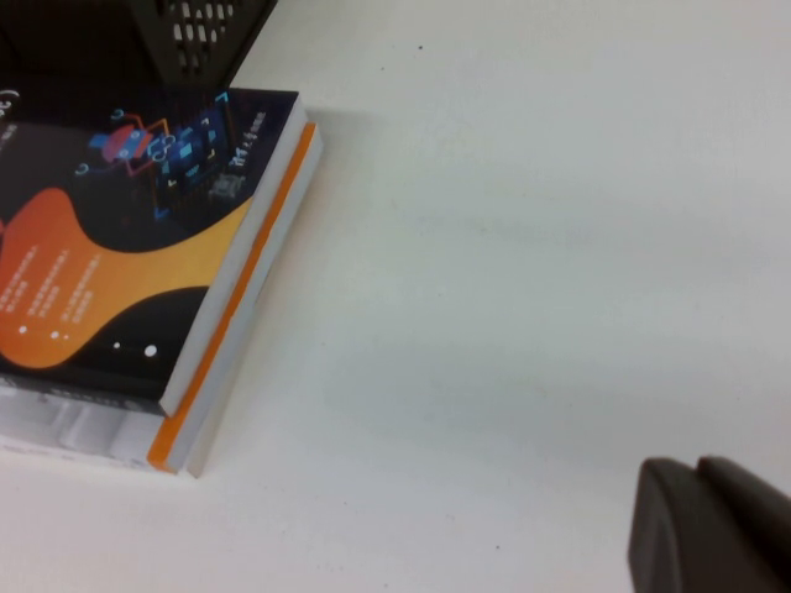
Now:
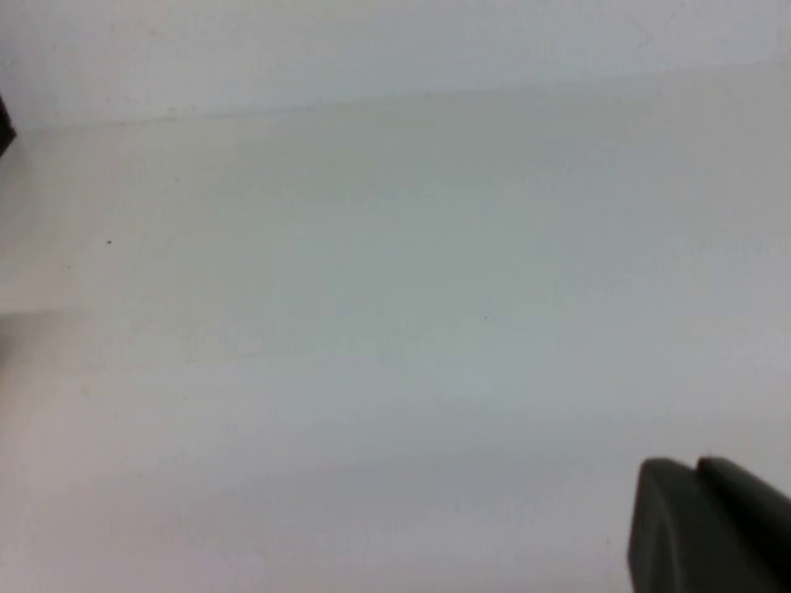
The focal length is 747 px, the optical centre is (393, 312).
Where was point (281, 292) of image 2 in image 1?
[585, 135]
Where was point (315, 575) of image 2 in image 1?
[591, 427]
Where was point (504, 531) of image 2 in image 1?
[783, 436]
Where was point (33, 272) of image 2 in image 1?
[350, 70]
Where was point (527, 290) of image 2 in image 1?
out of view
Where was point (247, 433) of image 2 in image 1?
[539, 278]
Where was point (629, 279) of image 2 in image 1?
out of view
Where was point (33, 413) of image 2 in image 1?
[351, 216]
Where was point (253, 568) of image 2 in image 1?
[536, 406]
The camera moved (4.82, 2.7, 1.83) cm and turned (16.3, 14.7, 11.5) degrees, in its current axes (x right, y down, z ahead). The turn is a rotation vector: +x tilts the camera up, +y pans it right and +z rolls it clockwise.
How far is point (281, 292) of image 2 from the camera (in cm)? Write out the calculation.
In image 1: (585, 135)
Lens distortion: small
With the camera's turn undone = (585, 135) rotated by (-16.3, -14.7, -11.5) degrees = (371, 338)
Shift in x = 371 − 281 = 90 px
Pixels from centre = 371 − 393 = -22 px
Depth = (focal length × move right − pixels from centre × move ahead) / shift = (747 × 4.82 − (-22) × 1.83) / 90 = (3600.54 − (-40.26)) / 90 = 3640.8 / 90 = 40.5 cm
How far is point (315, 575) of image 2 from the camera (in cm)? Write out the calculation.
In image 1: (591, 427)
Lens distortion: small
With the camera's turn undone = (591, 427) rotated by (-16.3, -14.7, -11.5) degrees = (444, 625)
Shift in x = 444 − 315 = 129 px
Pixels from centre = 444 − 393 = 51 px
Depth = (focal length × move right − pixels from centre × move ahead) / shift = (747 × 4.82 − 51 × 1.83) / 129 = (3600.54 − 93.33) / 129 = 3507.21 / 129 = 27.2 cm
